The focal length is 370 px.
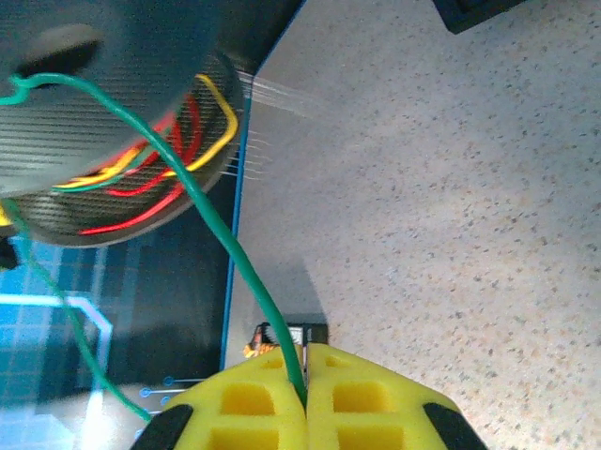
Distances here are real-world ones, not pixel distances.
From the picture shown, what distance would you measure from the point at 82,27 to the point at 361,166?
9.48 inches

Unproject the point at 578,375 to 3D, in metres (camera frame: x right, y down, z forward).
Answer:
(0.127, 0.067, 0.166)

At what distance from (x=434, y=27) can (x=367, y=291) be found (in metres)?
0.220

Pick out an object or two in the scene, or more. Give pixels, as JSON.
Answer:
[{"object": "single thin green cable", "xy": [235, 253]}]

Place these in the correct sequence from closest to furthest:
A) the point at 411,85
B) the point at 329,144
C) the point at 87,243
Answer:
the point at 87,243 → the point at 411,85 → the point at 329,144

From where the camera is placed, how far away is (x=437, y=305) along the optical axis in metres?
0.247

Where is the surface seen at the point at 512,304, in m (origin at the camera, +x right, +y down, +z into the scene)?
(0.115, 0.041, 0.200)

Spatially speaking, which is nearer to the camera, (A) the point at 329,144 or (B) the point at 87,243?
(B) the point at 87,243

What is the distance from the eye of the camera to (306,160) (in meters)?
0.471

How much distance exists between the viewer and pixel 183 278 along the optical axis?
0.728 m

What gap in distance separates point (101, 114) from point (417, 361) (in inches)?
9.62

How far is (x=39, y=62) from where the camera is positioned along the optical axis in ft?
0.700

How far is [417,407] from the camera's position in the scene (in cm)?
6.2

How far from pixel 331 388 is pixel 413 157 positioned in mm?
250

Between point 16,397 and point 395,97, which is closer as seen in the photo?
point 395,97

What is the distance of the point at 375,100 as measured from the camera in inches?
13.72

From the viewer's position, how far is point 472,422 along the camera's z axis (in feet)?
0.691

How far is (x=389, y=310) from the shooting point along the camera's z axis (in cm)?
28.9
